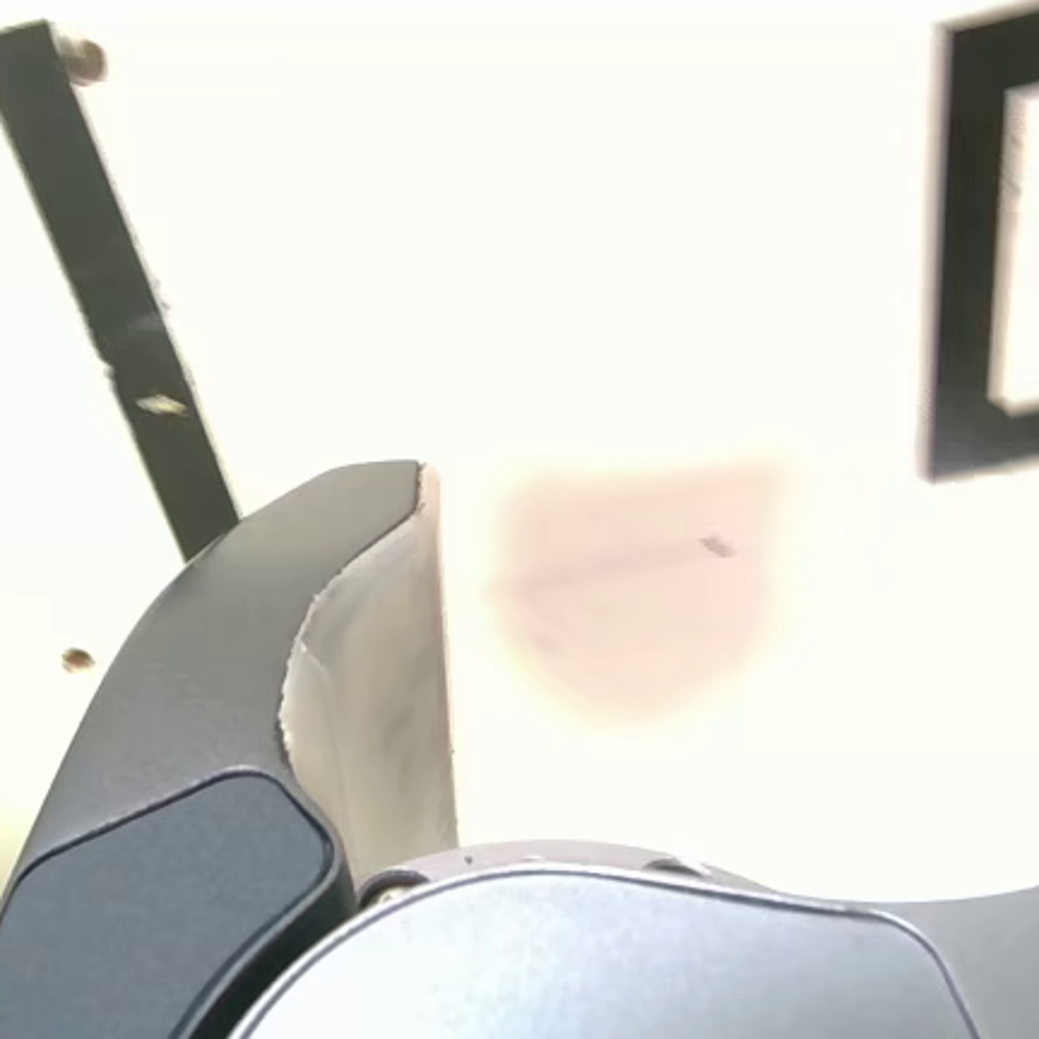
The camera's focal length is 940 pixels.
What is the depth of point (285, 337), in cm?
21.7
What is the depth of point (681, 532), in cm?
24.5
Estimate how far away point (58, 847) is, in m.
0.07
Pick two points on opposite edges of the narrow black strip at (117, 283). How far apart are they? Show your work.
Physical size ≈ 1.7 cm
Edge pixels: (78, 299), (145, 273)
Apparent size = √((145 − 78)² + (299 − 273)²) = 72 px
